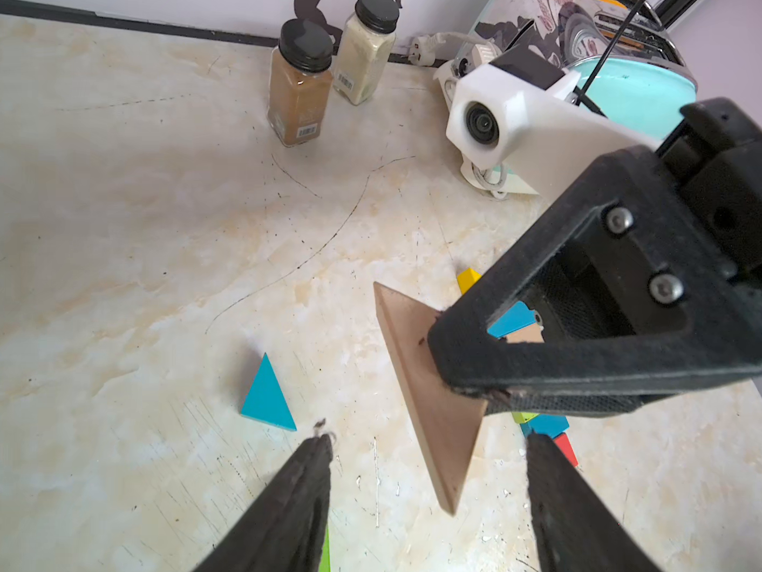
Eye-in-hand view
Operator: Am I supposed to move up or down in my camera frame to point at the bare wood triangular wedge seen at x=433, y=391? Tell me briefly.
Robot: Move the hand up.
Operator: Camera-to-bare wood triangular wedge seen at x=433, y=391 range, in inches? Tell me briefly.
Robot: The depth is 3.6 inches.
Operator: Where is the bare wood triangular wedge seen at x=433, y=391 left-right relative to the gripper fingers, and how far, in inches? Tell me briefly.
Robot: It's 0.1 inches right.
